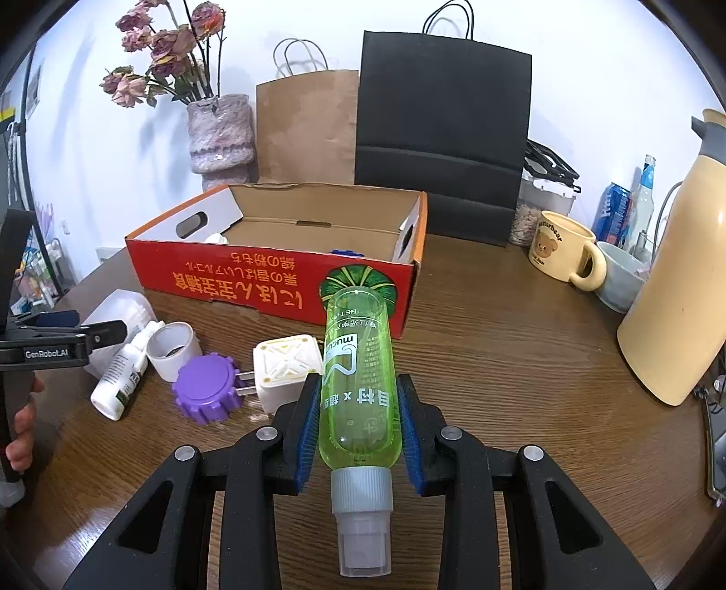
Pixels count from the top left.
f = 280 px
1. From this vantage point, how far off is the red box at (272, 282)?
About 8.5 inches
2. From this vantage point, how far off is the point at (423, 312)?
About 10.0 inches
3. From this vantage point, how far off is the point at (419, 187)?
About 14.9 inches
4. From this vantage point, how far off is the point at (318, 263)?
About 7.6 inches
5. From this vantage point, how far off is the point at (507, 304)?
About 10.7 inches
